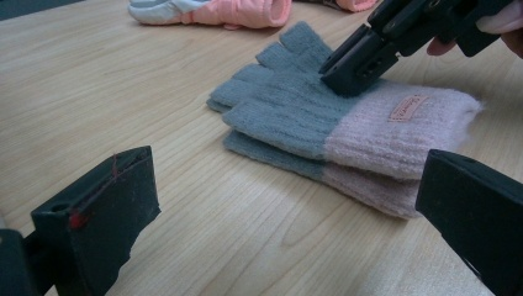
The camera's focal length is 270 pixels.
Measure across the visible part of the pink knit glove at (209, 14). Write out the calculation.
Actual size ≈ 18.7 cm
Opposite edges: (131, 14), (289, 14)
Apparent size = 289 − 131 = 158 px
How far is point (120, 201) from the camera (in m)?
0.07
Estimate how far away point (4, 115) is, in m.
0.20
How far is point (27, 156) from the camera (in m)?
0.17
